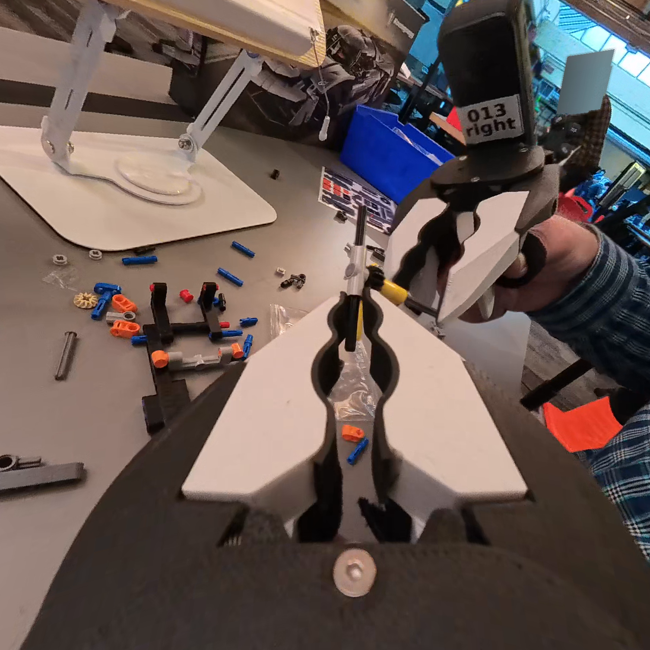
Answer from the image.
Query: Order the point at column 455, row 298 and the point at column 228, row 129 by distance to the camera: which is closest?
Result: the point at column 455, row 298
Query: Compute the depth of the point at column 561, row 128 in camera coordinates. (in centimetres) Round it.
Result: 174cm
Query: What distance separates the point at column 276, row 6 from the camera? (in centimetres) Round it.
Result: 29cm
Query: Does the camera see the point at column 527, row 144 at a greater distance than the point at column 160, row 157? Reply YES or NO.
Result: NO
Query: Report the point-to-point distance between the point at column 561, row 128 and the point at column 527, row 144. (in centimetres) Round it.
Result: 210cm
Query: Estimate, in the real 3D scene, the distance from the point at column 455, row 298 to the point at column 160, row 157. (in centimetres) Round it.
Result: 38cm
